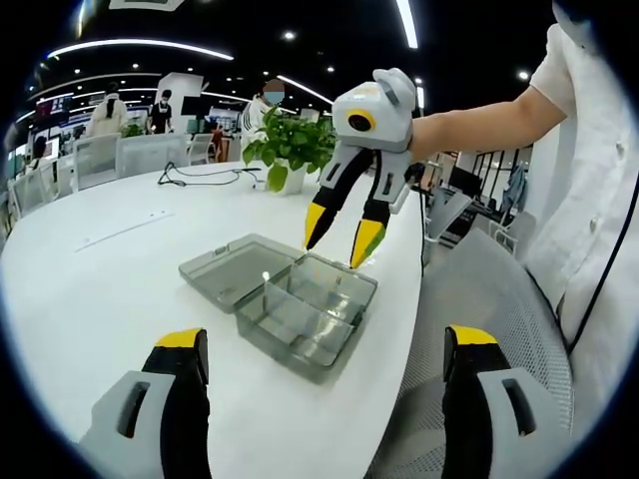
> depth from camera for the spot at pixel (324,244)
45.1 centimetres
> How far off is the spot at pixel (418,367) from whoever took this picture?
21.2 centimetres
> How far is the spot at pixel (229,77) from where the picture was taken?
391.3 centimetres
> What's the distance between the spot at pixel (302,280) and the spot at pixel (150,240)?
31.3 centimetres
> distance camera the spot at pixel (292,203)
66.4 centimetres
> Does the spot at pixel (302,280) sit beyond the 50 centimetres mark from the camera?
No
